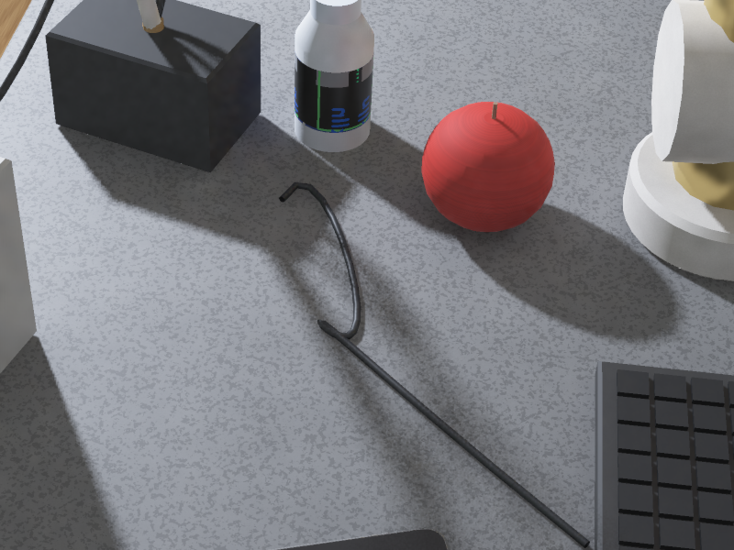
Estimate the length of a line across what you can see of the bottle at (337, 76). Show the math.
True size ≈ 4.6 cm
Endpoints: (294, 76), (372, 76)
Size in pixels = 372 − 294 = 78 px
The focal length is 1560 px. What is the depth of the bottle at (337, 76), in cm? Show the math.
Distance = focal length × true size ÷ size in pixels = 1560 × 4.6 ÷ 78 = 92.0 cm
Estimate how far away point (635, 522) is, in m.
0.73
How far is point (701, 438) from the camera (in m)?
0.77
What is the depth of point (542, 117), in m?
0.99
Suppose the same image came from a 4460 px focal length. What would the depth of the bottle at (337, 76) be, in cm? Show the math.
Distance = focal length × true size ÷ size in pixels = 4460 × 4.6 ÷ 78 = 263.0 cm
